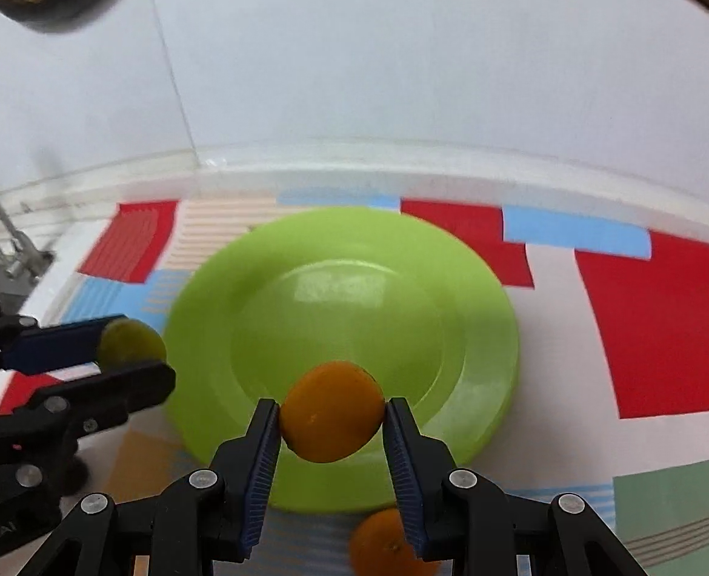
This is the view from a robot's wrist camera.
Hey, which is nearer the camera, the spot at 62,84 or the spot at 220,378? the spot at 220,378
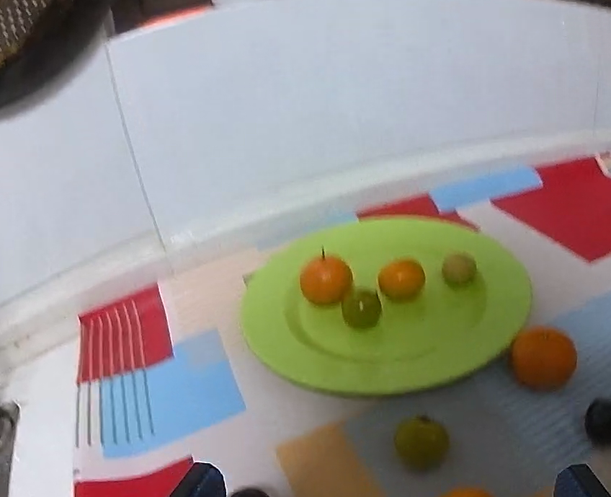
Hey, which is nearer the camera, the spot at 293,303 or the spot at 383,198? the spot at 293,303
